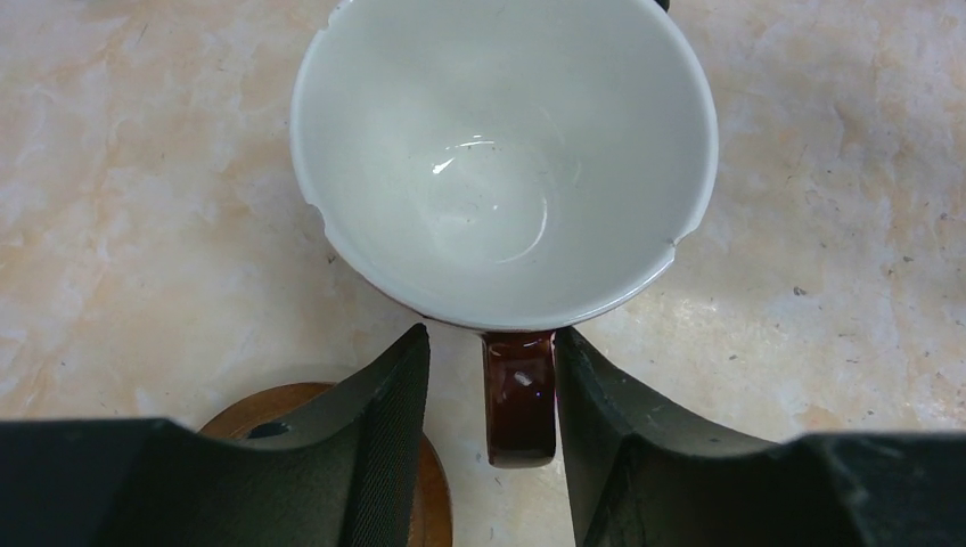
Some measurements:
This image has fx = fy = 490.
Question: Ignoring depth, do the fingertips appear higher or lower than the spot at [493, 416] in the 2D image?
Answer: higher

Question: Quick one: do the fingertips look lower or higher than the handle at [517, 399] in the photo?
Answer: higher

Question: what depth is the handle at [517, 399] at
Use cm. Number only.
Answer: 12.0

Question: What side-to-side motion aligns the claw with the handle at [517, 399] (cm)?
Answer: right: 0.6

